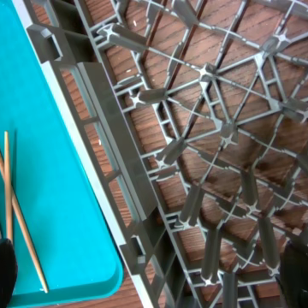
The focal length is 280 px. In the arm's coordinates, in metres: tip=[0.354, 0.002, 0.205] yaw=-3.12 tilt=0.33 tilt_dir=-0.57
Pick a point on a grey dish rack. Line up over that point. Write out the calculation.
Grey dish rack: at (244, 154)
Where the gripper would land: (202, 140)
Gap right in the image: about 0.042 m
Gap up in the image: about -0.012 m
Image right, in the arm's axes = (cos(yaw), sin(yaw)) = (cos(-3.12), sin(-3.12)) = (-1.000, -0.022)
Image up, in the arm's axes = (-sin(yaw), cos(yaw)) = (0.022, -1.000)
Move = gap right * image right + gap up * image up = 0.042 * (-1.000, -0.022) + (-0.012) * (0.022, -1.000) = (-0.042, 0.011) m
New position = tip + move = (0.354, 0.002) + (-0.042, 0.011) = (0.312, 0.013) m
Distance to move = sqrt((-0.042)^2 + 0.011^2) = 0.043 m
Already lined up (within 0.02 m)? 0.043 >= 0.02, so no
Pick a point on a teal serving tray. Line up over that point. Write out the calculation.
Teal serving tray: at (60, 197)
Where the gripper would land: (202, 140)
Gap right in the image: about -0.179 m
Gap up in the image: about -0.088 m
Image right, in the arm's axes = (cos(yaw), sin(yaw)) = (cos(-3.12), sin(-3.12)) = (-1.000, -0.022)
Image up, in the arm's axes = (-sin(yaw), cos(yaw)) = (0.022, -1.000)
Move = gap right * image right + gap up * image up = -0.179 * (-1.000, -0.022) + (-0.088) * (0.022, -1.000) = (0.177, 0.092) m
New position = tip + move = (0.354, 0.002) + (0.177, 0.092) = (0.531, 0.094) m
Distance to move = sqrt(0.177^2 + 0.092^2) = 0.199 m
Already lined up (within 0.02 m)? 0.199 >= 0.02, so no
